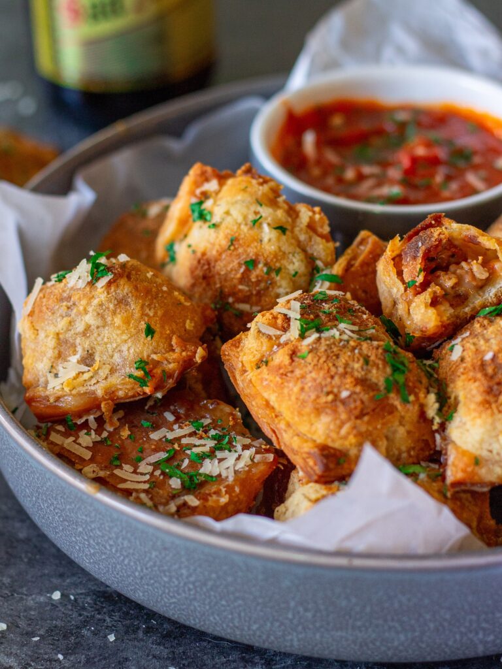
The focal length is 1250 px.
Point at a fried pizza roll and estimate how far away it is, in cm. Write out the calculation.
Position in the image: (169, 454)
Endpoints: (36, 436), (272, 470)
Size in pixels = sqrt((272 - 36)**2 + (470 - 436)**2) = 238 px
Actual size ~ 5.0 cm
Depth = focal length * actual size / size in pixels = 1250 * 5.0 / 238 = 26.3 cm
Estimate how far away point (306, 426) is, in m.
0.244
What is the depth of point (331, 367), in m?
0.246
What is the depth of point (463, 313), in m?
0.261
